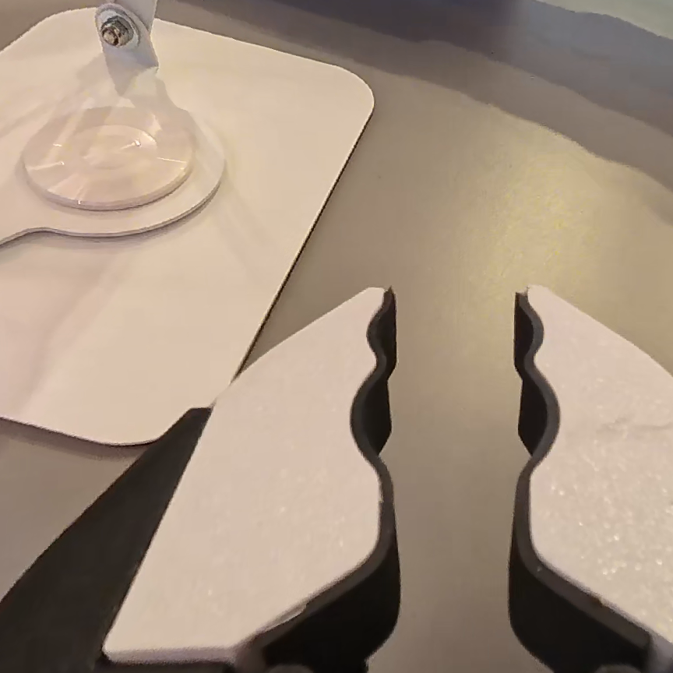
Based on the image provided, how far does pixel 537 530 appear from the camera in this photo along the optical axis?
2.76 inches

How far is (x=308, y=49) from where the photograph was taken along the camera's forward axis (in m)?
0.350

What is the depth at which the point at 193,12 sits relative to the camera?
0.367 m

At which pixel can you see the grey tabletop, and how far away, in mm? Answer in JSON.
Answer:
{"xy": [559, 181], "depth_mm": 291}

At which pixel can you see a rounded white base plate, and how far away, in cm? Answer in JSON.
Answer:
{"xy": [50, 310], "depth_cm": 23.9}

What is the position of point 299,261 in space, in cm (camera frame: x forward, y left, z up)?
(25.8, 1.0, 2.9)

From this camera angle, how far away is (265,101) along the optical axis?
316 millimetres

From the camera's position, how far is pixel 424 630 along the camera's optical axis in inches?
6.84

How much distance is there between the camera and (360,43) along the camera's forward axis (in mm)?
358

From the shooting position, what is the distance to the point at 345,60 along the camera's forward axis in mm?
346

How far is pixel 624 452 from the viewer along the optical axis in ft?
0.258
